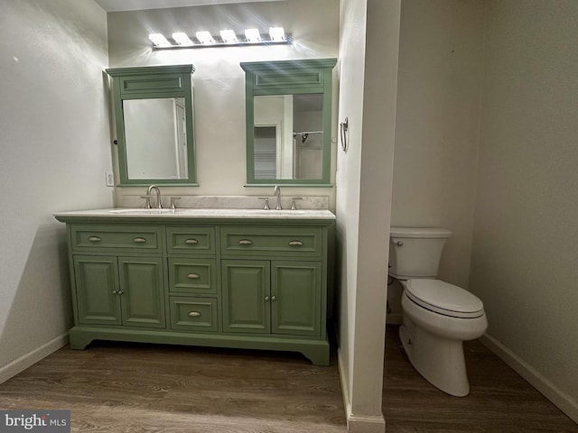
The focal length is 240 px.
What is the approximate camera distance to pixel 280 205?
1772mm

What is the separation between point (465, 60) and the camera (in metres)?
1.58

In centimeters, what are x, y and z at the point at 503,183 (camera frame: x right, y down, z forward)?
(130, -20, 144)

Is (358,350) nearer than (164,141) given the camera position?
Yes

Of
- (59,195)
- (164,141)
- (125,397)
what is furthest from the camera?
(164,141)

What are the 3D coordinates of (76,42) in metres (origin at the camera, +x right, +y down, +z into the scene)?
(-1.44, -1.18, 1.60)

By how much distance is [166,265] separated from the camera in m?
1.41

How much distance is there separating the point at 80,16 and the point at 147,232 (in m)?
1.61

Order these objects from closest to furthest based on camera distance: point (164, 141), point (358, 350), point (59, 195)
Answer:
1. point (358, 350)
2. point (59, 195)
3. point (164, 141)

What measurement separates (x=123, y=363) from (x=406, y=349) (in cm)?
169

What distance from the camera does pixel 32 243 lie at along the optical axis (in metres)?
1.36

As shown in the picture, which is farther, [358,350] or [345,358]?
[345,358]

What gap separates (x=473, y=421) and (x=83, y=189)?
2574mm

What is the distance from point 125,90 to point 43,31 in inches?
18.8

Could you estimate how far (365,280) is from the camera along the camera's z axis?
35.8 inches

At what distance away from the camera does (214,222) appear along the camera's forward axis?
135cm

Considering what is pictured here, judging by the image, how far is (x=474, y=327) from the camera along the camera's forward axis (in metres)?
1.10

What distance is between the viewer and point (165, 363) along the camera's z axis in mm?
1377

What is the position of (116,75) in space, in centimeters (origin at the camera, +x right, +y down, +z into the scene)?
(-132, -108, 180)

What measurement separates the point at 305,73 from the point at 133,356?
2168 millimetres

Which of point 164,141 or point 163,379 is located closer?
point 163,379

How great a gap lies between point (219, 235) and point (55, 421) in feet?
3.43

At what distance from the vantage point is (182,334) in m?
1.44
